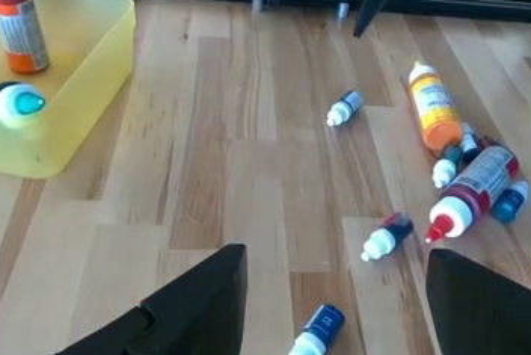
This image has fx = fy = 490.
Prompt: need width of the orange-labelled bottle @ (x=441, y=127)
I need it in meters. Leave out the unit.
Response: 0.034

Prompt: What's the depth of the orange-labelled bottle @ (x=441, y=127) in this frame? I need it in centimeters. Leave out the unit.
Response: 43.6

